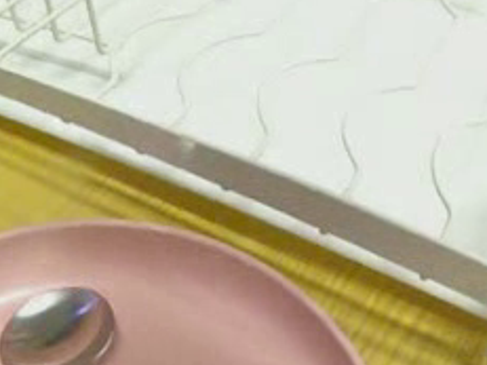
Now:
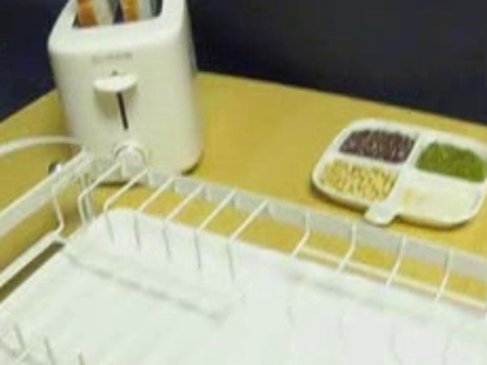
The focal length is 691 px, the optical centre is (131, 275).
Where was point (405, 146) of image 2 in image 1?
out of view
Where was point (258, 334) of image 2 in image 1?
[273, 16]
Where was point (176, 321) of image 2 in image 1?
[173, 6]
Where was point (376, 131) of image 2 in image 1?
out of view
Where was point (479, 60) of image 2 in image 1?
out of view
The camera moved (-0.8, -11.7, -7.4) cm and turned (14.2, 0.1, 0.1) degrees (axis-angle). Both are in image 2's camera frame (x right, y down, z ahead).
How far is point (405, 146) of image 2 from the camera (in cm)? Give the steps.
Match in image 1: out of view, so can't triangulate
Depth by eye ~ 63.1 cm
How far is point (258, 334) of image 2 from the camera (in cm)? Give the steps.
Match in image 1: (273, 16)
Lens distortion: too large to triangulate
Depth by eye ~ 45.2 cm
